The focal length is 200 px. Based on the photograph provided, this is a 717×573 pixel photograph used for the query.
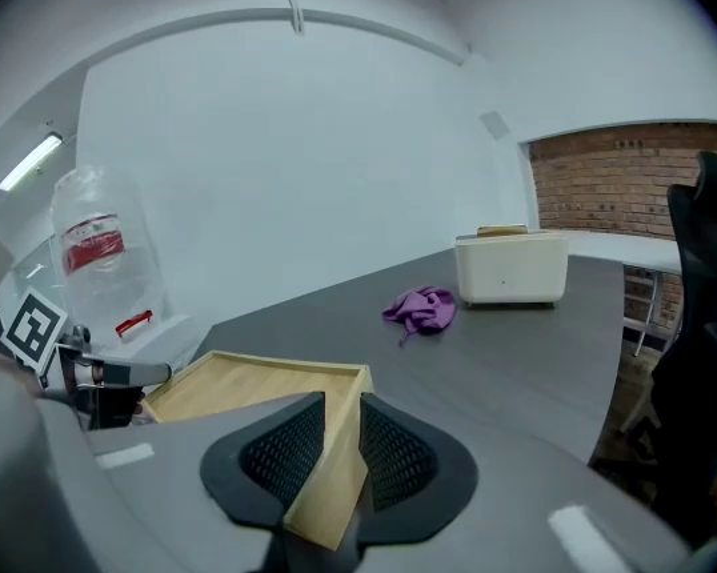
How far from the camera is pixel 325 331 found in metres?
0.415

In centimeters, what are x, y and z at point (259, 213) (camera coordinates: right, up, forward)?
(-34.6, 26.1, 64.7)

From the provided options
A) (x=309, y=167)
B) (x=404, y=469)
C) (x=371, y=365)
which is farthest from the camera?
(x=309, y=167)

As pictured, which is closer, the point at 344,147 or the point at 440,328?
the point at 440,328

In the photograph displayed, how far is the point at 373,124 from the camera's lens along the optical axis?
0.791m

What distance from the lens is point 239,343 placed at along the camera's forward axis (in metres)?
0.438

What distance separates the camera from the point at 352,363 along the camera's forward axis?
0.956 ft

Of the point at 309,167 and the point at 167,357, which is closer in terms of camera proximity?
the point at 167,357

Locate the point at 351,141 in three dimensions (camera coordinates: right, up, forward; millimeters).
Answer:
(-24, 610, 759)

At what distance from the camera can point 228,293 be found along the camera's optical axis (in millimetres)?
631

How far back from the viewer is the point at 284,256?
0.706 metres

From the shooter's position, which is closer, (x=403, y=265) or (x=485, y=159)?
(x=403, y=265)

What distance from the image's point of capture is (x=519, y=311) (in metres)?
0.320

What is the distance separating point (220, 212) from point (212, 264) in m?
0.181

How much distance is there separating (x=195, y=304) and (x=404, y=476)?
78.5cm

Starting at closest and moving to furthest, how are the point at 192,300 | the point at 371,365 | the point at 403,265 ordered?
the point at 371,365 < the point at 192,300 < the point at 403,265

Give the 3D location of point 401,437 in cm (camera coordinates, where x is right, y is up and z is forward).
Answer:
(1.8, -5.9, 6.6)

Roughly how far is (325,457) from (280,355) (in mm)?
295

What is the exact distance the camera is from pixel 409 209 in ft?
3.033

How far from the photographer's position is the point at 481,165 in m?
1.153

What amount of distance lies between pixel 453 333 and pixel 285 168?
2.467 ft

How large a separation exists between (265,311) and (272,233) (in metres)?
0.277

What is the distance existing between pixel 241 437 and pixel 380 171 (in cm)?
97.3
